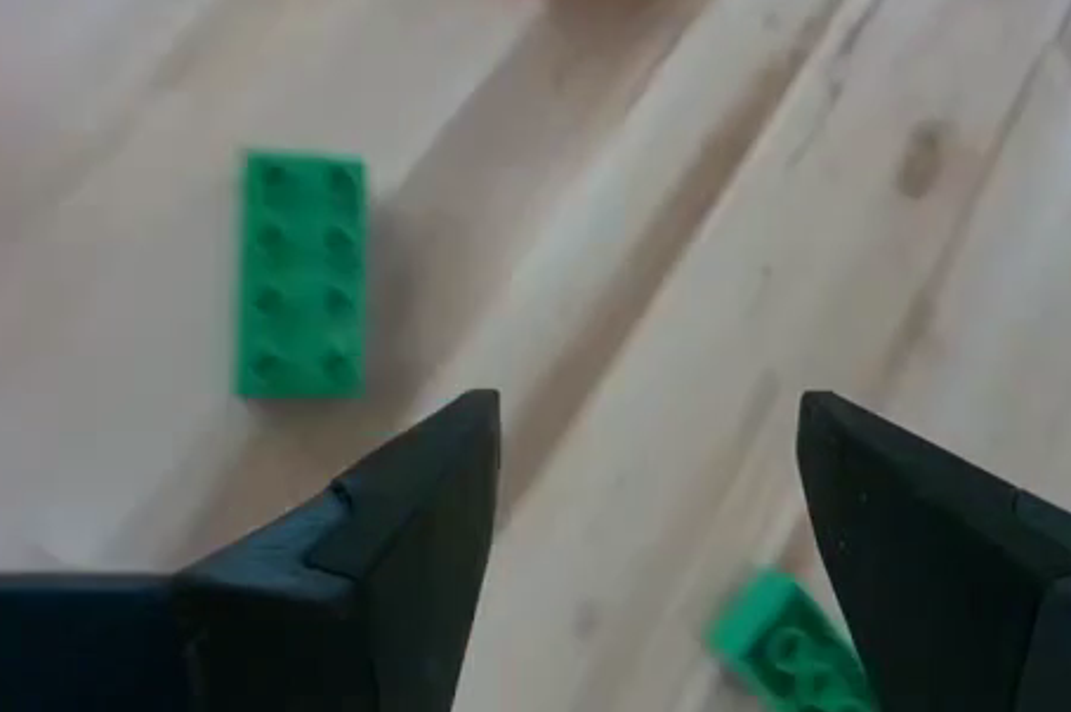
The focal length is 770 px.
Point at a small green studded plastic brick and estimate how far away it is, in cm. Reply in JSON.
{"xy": [300, 305], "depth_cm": 19.6}
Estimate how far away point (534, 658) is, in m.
0.231
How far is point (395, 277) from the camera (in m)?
0.227
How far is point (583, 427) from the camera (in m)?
0.243
